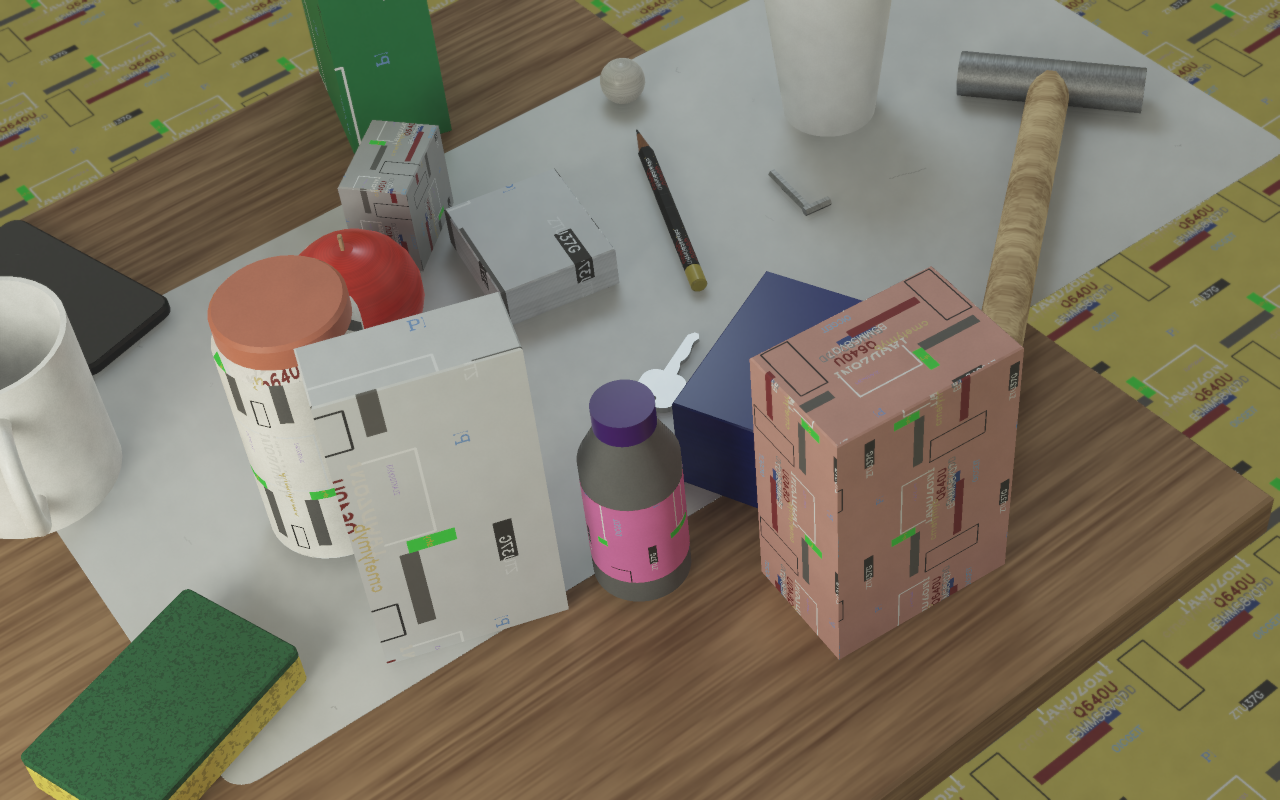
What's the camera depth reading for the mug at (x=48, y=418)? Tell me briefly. Around 0.957 m.
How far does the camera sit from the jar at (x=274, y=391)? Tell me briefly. 0.879 m or so.
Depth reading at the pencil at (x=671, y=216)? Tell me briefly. I'd say 1.118 m.
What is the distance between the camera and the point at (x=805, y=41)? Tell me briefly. That's 1.113 m.
